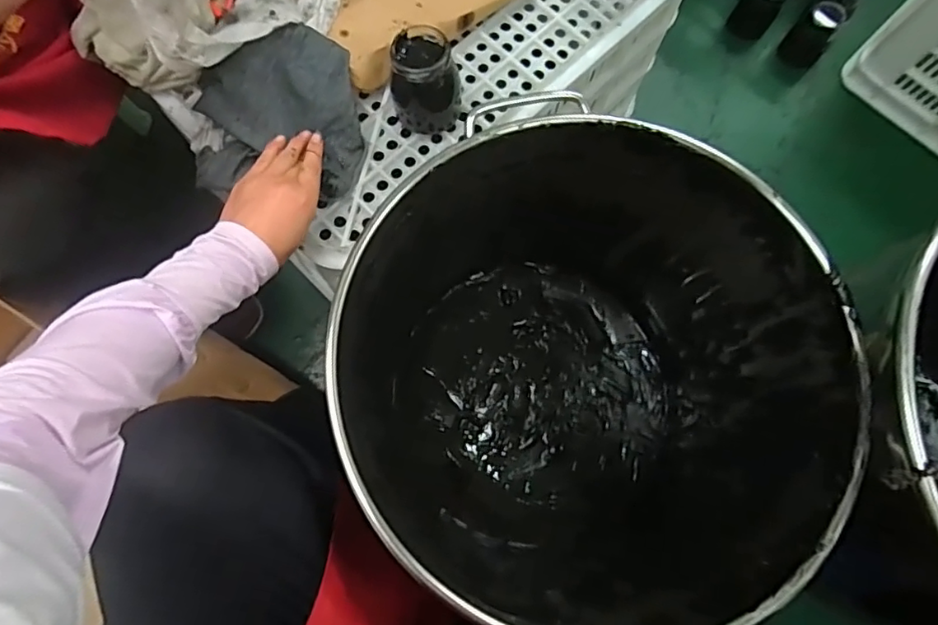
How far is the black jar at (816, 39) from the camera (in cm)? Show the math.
Opposite edges: (835, 1), (788, 65)
True span ≈ 13.3 cm
Span in the image = sqrt((835 - 788)^2 + (65 - 1)^2) = 79 px
Focal length ≈ 570 px
Distance from the camera = focal length * true span / span in the image = 570 * 13.3 / 79 = 96.0 cm
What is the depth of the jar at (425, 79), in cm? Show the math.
Opposite edges: (417, 25), (431, 134)
True span ≈ 10.6 cm
Span in the image = sqrt((431 - 417)^2 + (134 - 25)^2) = 110 px
Distance from the camera = focal length * true span / span in the image = 570 * 10.6 / 110 = 54.9 cm
